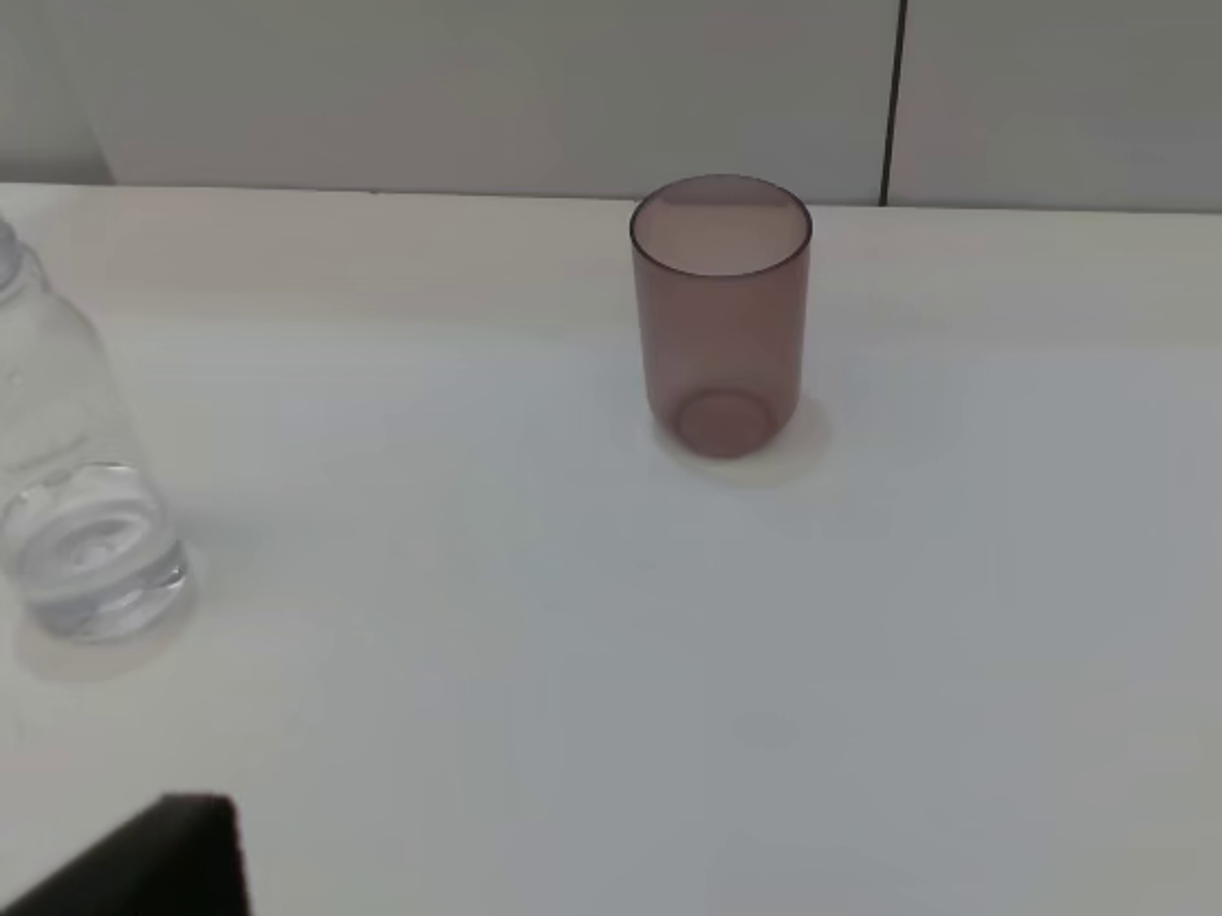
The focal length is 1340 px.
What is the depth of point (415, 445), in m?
0.56
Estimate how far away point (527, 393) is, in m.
0.59
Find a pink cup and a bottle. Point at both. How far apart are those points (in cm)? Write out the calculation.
Pink cup: pixel (721, 311), depth ≈ 50.0 cm
Bottle: pixel (67, 483), depth ≈ 45.1 cm
Difference across the image ≈ 22.8 cm
Depth difference = 50.0 - 45.1 = 4.9 cm
Distance = √(difference across the image² + depth difference²) = √(22.8² + 4.9²) = 23.3 cm
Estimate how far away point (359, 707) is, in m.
0.47
